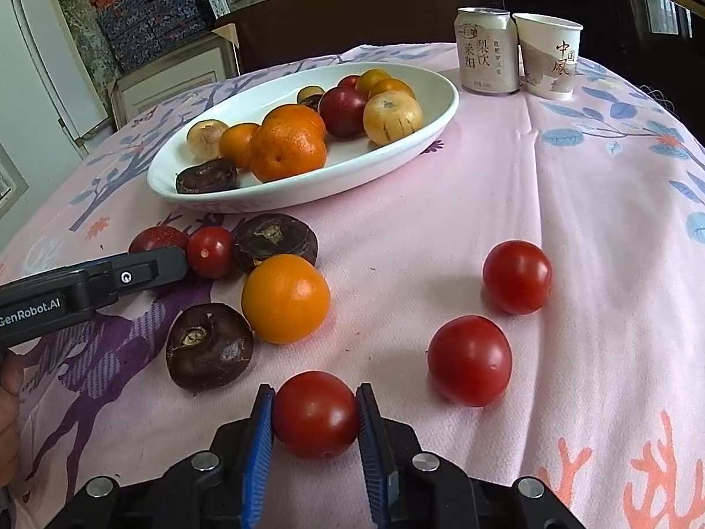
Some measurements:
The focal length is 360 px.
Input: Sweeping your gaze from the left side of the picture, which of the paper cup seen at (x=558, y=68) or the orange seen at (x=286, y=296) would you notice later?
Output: the paper cup
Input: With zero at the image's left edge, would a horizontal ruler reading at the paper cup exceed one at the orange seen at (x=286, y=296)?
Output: yes
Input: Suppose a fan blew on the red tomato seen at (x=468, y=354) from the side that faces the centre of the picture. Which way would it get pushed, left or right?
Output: right
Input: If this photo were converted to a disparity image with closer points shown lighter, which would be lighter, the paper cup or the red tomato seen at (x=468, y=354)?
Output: the red tomato
